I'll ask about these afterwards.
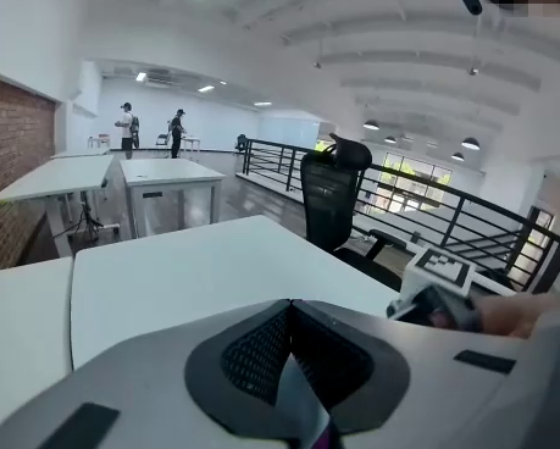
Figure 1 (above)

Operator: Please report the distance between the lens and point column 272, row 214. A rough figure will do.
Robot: roughly 2.8 m
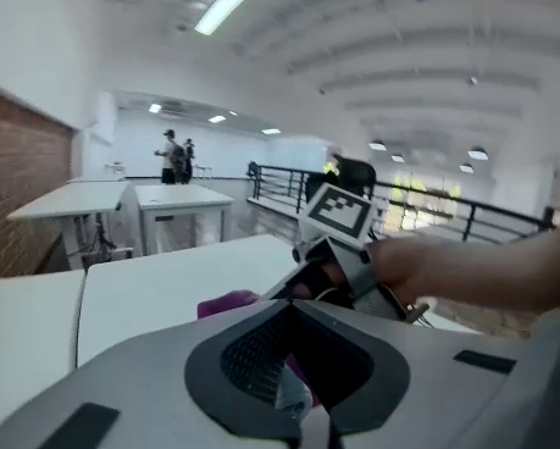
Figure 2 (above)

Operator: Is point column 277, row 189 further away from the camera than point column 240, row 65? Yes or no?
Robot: yes
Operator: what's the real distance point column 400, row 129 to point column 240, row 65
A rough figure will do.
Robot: roughly 5.2 m
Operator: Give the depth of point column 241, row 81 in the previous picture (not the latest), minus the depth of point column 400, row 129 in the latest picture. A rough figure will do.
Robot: -1.8 m
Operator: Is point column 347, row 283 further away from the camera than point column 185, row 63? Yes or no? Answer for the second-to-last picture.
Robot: no
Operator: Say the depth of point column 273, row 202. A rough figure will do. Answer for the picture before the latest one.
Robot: roughly 3.3 m
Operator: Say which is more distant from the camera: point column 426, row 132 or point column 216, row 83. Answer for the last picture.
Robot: point column 426, row 132
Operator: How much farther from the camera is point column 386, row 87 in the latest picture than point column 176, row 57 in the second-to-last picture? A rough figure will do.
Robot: 1.1 m
